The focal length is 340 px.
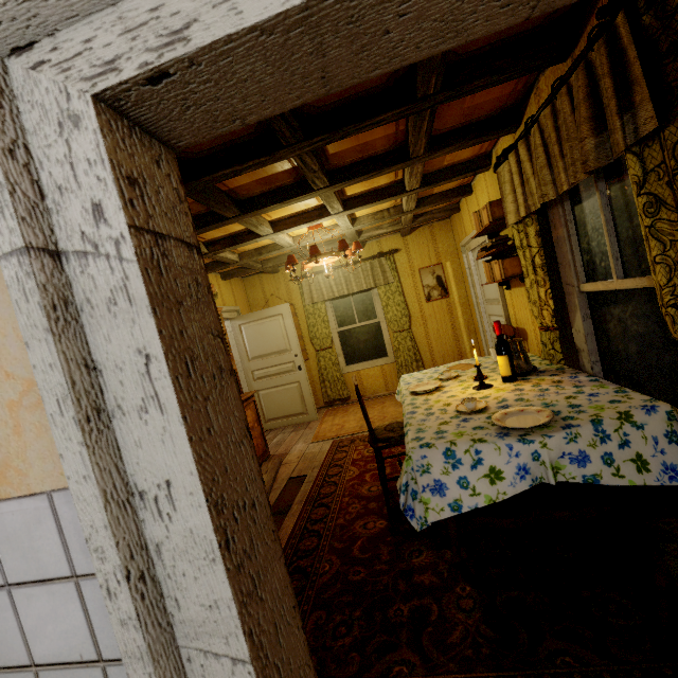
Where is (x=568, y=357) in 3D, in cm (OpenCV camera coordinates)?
(193, 16, 286)

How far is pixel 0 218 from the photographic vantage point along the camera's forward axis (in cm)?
56

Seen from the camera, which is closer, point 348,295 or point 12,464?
point 12,464

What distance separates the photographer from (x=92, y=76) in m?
0.56

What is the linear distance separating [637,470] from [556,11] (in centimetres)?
233

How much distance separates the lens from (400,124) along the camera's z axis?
249 centimetres

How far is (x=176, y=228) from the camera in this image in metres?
0.72

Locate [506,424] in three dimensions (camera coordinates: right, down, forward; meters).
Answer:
(0.90, 0.46, 1.82)

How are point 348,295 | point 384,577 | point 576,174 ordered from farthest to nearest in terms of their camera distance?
point 348,295
point 384,577
point 576,174

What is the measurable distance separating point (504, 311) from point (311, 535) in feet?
10.6

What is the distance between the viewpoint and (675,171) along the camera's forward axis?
125 centimetres

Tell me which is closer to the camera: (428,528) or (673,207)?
(673,207)

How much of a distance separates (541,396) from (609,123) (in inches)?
57.0

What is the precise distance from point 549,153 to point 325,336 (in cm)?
482

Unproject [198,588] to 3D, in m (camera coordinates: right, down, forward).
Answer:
(-0.26, 0.46, 0.63)

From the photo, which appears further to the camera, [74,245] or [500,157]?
[500,157]

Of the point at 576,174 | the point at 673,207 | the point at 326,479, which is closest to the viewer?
the point at 673,207

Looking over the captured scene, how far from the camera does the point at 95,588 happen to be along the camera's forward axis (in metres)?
0.68

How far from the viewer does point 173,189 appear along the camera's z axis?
74cm

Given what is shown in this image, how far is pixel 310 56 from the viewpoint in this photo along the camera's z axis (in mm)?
604

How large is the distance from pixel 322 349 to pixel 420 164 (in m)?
4.05

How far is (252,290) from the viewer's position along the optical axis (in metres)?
6.76

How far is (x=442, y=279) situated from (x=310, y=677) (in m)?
5.98
